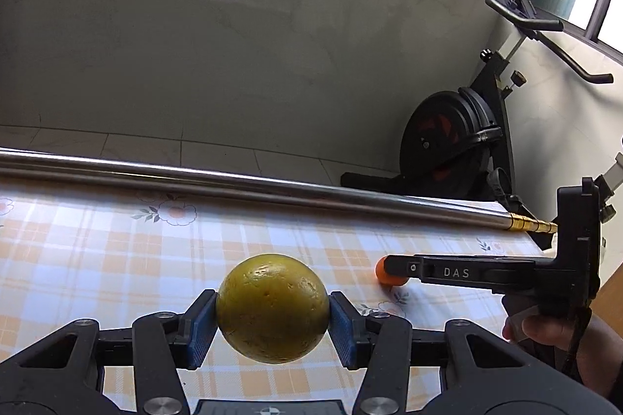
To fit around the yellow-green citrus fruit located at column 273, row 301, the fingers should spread 4 cm.
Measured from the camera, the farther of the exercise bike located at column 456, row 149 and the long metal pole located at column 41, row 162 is the exercise bike.
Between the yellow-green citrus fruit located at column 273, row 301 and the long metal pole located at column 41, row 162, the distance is 32 cm.
